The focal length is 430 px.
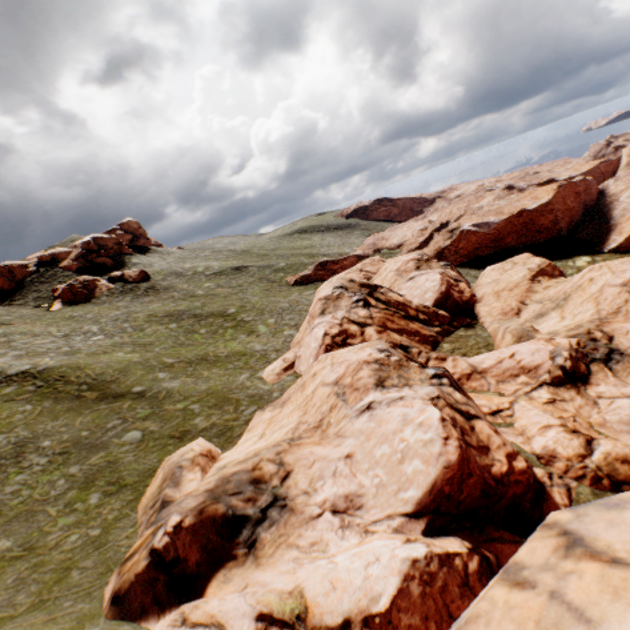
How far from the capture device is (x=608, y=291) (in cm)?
3618

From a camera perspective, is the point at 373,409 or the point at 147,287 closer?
the point at 373,409

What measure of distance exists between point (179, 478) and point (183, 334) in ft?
94.8

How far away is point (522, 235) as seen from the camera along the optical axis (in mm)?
68323

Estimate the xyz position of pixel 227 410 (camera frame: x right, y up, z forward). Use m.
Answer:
(-6.43, -7.11, 33.13)

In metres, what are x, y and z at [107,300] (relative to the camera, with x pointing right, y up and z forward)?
(-29.94, 2.33, 65.06)

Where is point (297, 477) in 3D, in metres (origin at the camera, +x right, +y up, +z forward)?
(-0.76, -8.06, 21.90)

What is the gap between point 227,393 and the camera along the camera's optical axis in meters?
35.7

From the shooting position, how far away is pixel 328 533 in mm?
18209

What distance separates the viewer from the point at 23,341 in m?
48.6

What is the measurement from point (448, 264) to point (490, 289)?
6.83 metres

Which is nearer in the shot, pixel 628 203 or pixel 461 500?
pixel 461 500

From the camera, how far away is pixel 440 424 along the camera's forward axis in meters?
19.0

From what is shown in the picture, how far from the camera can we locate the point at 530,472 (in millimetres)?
20811

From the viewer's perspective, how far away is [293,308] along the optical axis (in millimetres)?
55444

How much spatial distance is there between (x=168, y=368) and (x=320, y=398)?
63.7ft

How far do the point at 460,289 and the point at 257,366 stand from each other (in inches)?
988

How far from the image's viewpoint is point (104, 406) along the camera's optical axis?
34.5 metres

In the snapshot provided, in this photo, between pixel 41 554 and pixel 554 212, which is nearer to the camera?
pixel 41 554

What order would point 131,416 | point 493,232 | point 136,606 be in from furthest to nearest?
point 493,232 → point 131,416 → point 136,606

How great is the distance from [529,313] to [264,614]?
37.5 meters

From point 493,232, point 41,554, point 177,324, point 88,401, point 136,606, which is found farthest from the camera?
point 493,232

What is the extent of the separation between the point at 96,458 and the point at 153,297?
3890cm
